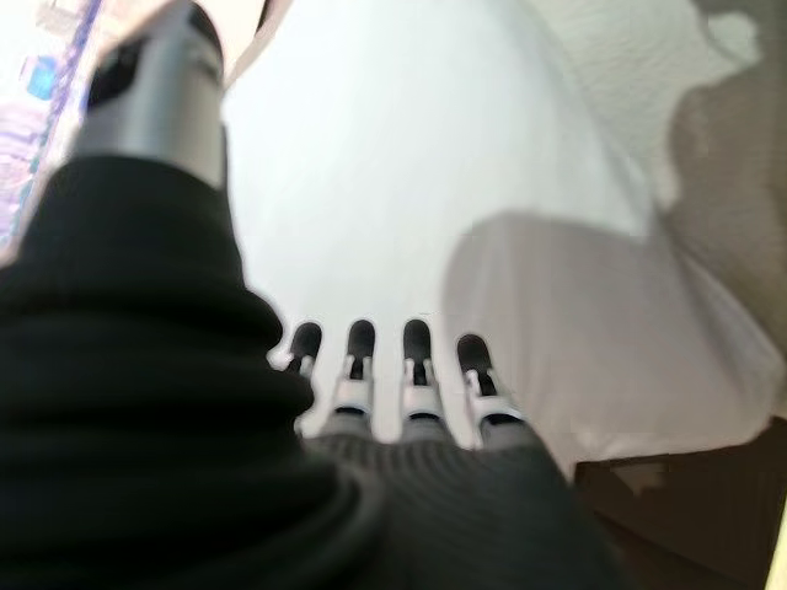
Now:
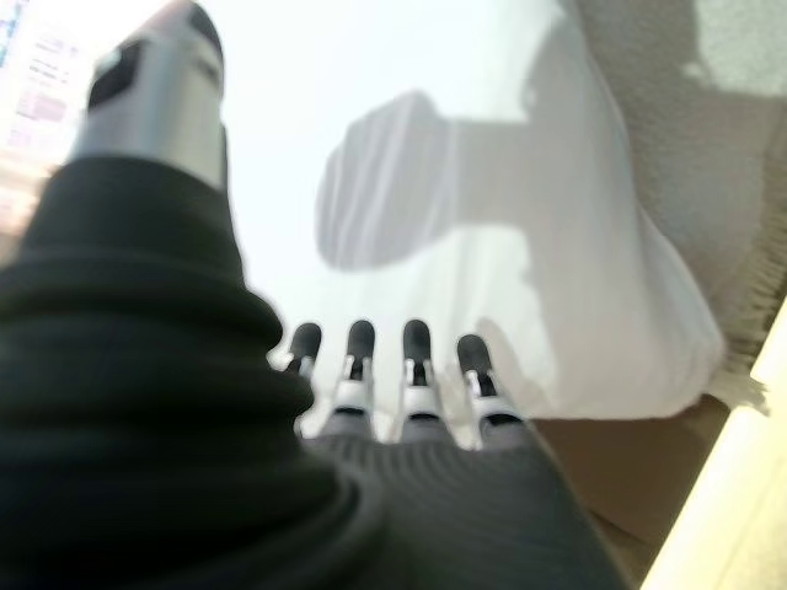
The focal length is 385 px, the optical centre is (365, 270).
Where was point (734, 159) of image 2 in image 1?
[744, 196]
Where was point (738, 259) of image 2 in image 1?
[771, 282]
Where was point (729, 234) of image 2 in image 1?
[757, 260]
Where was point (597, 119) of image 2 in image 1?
[618, 179]
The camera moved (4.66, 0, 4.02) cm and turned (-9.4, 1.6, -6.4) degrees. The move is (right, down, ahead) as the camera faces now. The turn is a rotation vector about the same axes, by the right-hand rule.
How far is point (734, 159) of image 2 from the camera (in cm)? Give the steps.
In image 1: (744, 196)
Lens distortion: too large to triangulate
Depth by eye: about 28.8 cm
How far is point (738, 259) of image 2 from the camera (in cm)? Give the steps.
In image 1: (771, 282)
Lens distortion: too large to triangulate
Depth by eye: about 28.6 cm
